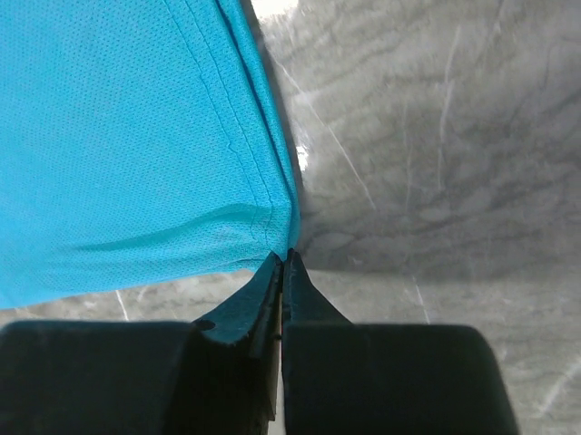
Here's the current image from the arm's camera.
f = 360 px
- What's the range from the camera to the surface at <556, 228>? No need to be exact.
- roughly 12 cm
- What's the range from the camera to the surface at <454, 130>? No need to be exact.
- roughly 11 cm
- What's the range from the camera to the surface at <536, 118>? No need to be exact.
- roughly 10 cm
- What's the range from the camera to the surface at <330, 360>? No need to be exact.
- roughly 3 cm
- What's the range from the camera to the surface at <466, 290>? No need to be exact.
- roughly 14 cm
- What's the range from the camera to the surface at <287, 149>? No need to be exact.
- roughly 13 cm
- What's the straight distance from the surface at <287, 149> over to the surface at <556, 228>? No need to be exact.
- roughly 9 cm
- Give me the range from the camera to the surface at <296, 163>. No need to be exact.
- roughly 13 cm
